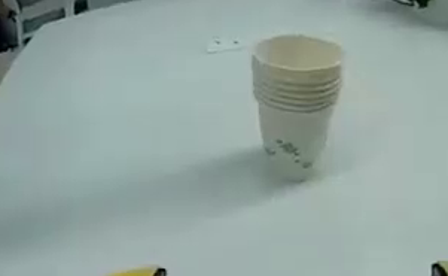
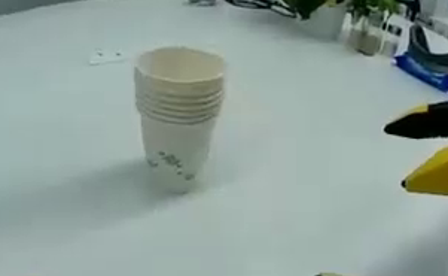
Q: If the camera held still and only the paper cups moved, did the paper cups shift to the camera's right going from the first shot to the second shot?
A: No.
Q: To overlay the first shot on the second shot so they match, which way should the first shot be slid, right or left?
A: Left.
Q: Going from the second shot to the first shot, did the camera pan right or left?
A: Left.
